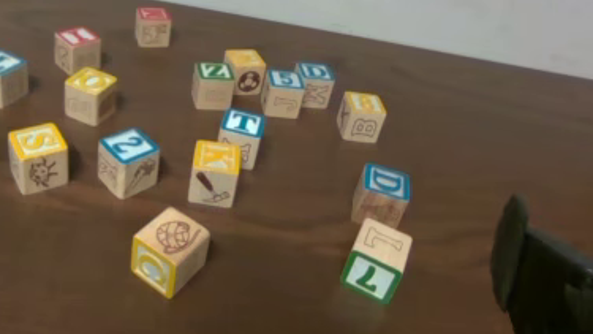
Prompt: How far apart are the jaw tips and the green block located at (370, 277), in centimeters? Digits only.
Response: 22.5

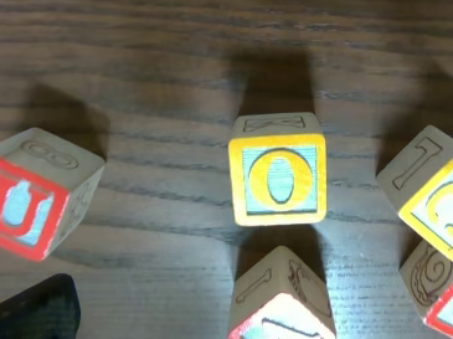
Prompt: How far apart are the jaw tips and the block located at (36, 174), in centimeters? Digits only.
Response: 8.2

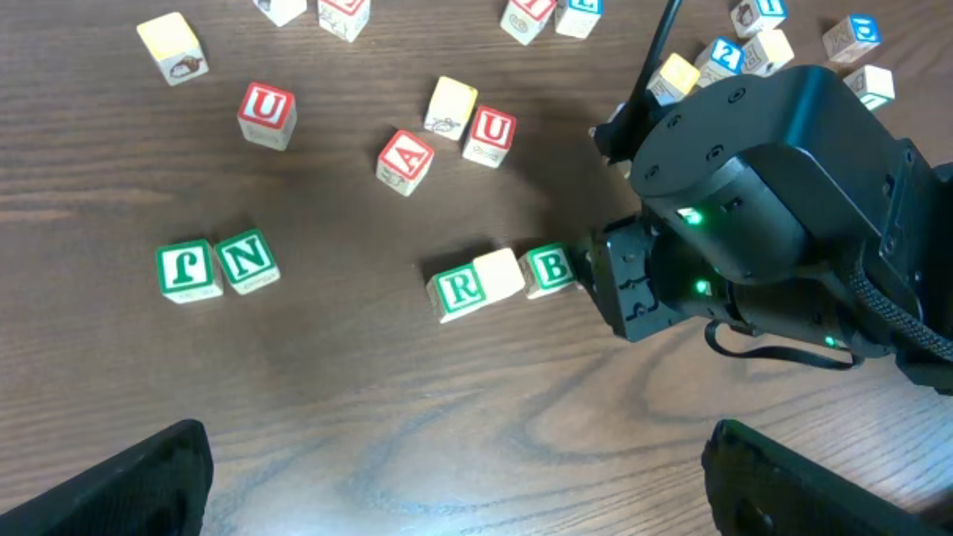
Prompt: How far apart are the jaw tips and the pale block located at (455, 96), in centimeters? Digits only.
Response: 32.4

